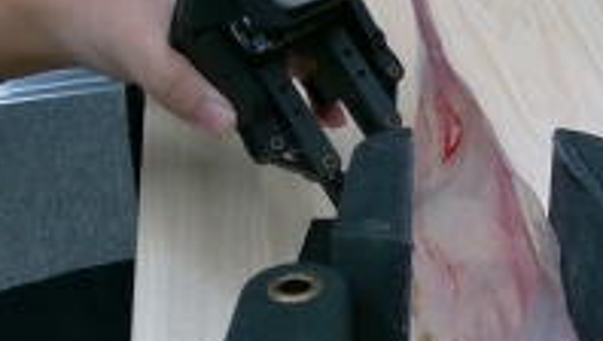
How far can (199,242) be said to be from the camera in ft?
1.177

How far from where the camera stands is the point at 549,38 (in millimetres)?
430

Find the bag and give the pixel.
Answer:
(473, 248)

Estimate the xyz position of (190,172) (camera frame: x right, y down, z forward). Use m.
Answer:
(-0.061, 0.000, 0.393)

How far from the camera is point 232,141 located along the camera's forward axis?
404 mm

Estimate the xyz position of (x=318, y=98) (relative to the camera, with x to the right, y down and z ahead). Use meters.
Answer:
(0.008, -0.032, 0.300)

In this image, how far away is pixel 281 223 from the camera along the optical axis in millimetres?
359

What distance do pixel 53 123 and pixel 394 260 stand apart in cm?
138.8

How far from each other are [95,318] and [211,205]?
0.113 meters

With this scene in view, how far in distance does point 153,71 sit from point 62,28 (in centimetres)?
6.8

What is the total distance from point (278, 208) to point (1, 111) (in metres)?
1.194

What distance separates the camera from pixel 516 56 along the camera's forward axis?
1.384 feet

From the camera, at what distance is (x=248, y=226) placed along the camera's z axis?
361mm

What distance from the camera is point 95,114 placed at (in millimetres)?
1379

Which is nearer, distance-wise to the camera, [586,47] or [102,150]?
[586,47]

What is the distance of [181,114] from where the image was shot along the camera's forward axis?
27.5 cm

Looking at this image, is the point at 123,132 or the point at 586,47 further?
the point at 123,132

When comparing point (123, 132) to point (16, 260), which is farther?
point (123, 132)
